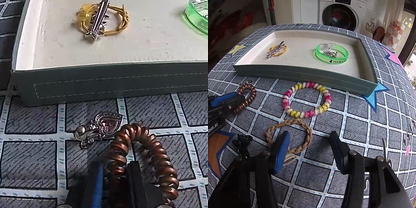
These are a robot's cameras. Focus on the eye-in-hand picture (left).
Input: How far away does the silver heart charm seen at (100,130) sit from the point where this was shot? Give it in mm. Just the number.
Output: 143
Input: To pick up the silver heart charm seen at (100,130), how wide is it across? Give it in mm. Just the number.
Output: 16
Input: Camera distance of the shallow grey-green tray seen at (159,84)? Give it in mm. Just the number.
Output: 156
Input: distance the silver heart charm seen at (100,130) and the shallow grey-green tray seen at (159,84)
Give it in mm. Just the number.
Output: 53
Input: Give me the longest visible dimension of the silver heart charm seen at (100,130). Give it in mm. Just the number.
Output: 33
